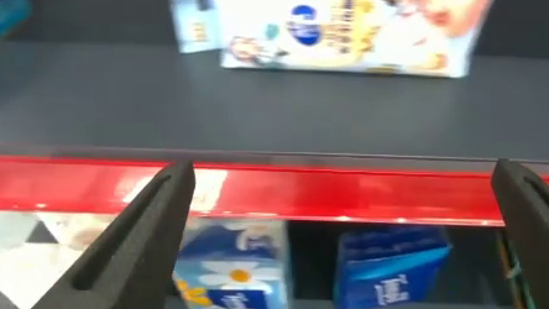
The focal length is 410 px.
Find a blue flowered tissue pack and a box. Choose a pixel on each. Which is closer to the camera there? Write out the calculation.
Blue flowered tissue pack: pixel (392, 256), depth ≈ 54.5 cm
Box: pixel (329, 17), depth ≈ 30.8 cm
Depths: 30.8 < 54.5
Closer to the camera: box
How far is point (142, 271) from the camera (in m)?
0.090
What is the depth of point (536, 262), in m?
0.102
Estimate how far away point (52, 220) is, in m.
0.608
